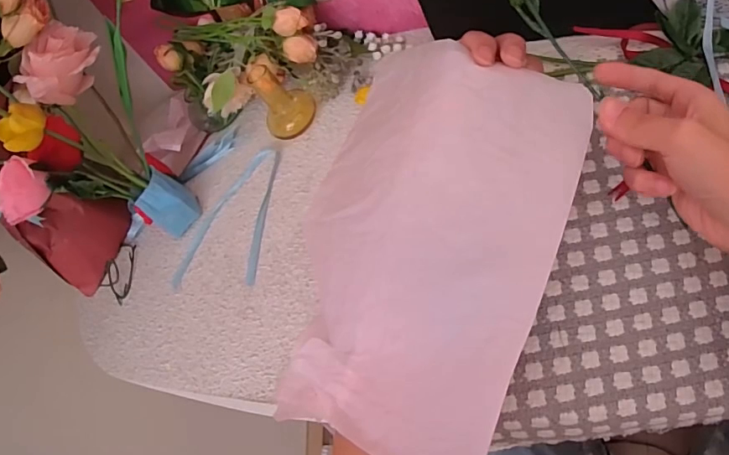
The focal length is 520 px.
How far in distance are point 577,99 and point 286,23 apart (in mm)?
306

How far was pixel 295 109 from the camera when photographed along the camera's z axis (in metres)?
0.540

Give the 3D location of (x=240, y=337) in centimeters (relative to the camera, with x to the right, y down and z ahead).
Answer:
(-12.3, 10.0, 47.4)

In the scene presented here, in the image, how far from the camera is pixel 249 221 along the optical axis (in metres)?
0.523

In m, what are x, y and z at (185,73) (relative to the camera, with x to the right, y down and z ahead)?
(-0.217, -0.166, 0.552)

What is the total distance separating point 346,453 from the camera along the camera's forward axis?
0.326 meters

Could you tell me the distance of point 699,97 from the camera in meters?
0.260

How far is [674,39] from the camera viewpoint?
14.23 inches

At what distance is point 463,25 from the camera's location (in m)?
0.469

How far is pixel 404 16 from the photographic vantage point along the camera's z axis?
0.531 m

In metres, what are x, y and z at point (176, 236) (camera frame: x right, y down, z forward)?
(-0.222, 0.011, 0.572)

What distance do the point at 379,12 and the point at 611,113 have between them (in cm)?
33.3

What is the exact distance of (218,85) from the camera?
0.509 metres

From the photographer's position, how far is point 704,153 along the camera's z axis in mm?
231
